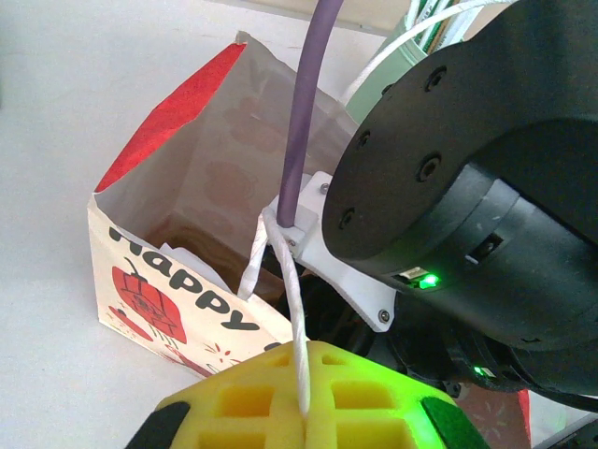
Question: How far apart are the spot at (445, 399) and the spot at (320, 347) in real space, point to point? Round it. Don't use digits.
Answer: three centimetres

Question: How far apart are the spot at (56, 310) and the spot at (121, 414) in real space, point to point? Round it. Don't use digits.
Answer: eleven centimetres

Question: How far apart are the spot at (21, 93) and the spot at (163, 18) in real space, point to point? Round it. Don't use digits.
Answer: twenty-one centimetres

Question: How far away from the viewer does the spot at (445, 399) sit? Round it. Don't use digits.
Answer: six centimetres

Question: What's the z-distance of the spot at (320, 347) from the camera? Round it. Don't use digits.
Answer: nine centimetres

